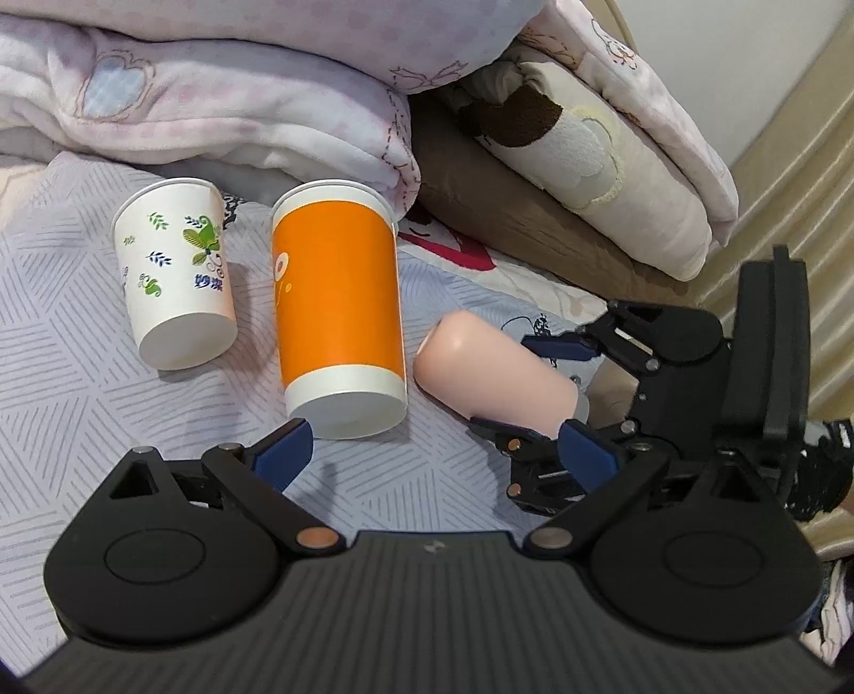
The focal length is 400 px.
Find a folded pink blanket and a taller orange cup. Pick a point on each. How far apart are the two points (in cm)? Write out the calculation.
Folded pink blanket: pixel (240, 96), depth ≈ 22.1 cm
Taller orange cup: pixel (338, 310), depth ≈ 18.7 cm
Offset in the image plane ≈ 17.8 cm
Depth offset = 22.1 − 18.7 = 3.4 cm
Straight-line distance = √(offset in the image plane² + depth offset²) = √(17.8² + 3.4²) = 18.1 cm
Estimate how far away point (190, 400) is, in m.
0.167
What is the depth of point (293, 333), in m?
0.184
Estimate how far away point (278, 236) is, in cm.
21.9
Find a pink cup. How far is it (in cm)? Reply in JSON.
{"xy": [494, 369], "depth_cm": 24.0}
